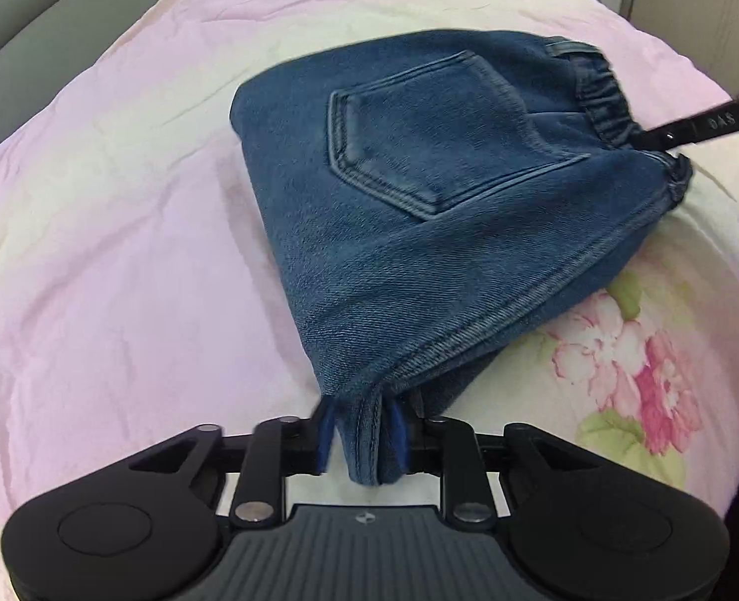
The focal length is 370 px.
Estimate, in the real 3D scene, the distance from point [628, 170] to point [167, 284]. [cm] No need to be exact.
34 centimetres
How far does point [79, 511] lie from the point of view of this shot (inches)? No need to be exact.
It's roughly 2 inches from the lens.
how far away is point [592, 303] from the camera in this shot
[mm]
Depth: 216 millimetres.
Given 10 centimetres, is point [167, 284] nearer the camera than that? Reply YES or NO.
NO
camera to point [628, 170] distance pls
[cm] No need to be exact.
18 centimetres, roughly.
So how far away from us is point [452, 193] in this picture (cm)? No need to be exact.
18 centimetres, roughly.
